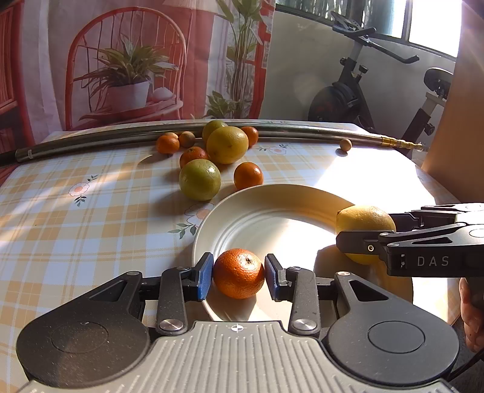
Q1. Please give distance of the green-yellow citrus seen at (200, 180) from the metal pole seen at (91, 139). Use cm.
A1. 25.2

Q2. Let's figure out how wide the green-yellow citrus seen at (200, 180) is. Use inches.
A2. 1.8

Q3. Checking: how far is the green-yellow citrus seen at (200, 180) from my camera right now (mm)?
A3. 231

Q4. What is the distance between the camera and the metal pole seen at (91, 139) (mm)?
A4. 324

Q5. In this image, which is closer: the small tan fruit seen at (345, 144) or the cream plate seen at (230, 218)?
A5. cream plate

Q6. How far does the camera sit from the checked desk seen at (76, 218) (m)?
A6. 0.207

